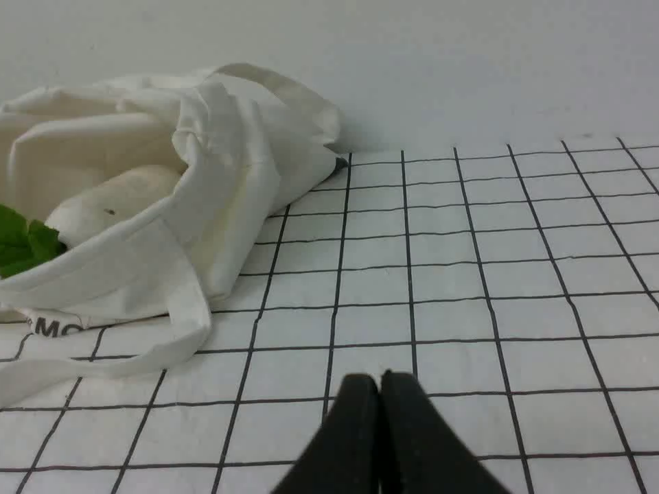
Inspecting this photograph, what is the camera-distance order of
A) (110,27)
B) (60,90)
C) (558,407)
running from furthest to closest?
(110,27) → (60,90) → (558,407)

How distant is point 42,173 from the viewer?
0.488 m

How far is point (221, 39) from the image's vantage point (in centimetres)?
57.1

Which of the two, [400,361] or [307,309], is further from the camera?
[307,309]

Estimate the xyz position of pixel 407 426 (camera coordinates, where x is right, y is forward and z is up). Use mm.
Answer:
(12, 92, -27)

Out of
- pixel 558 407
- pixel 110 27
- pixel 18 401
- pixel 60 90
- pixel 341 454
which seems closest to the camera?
pixel 341 454

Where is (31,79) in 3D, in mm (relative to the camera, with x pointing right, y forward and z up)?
(-281, 609, 159)

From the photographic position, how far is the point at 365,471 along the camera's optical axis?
3.22 inches

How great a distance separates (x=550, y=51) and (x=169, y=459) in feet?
1.505

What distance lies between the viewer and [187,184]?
0.413 metres

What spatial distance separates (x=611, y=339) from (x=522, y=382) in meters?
0.067

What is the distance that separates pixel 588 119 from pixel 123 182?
1.391ft

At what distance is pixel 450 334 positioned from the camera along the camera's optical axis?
0.387m

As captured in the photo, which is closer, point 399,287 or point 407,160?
point 399,287

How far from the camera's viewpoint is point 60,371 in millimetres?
392

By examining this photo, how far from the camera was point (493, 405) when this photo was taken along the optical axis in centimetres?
33.7

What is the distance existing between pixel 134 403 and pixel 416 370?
167mm

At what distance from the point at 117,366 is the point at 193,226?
102mm

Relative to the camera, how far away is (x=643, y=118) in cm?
58.5

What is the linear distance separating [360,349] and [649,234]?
0.784 ft

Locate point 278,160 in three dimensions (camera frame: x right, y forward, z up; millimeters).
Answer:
(-42, 520, 71)

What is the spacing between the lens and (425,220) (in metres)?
0.502

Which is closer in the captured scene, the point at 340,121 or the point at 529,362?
the point at 529,362
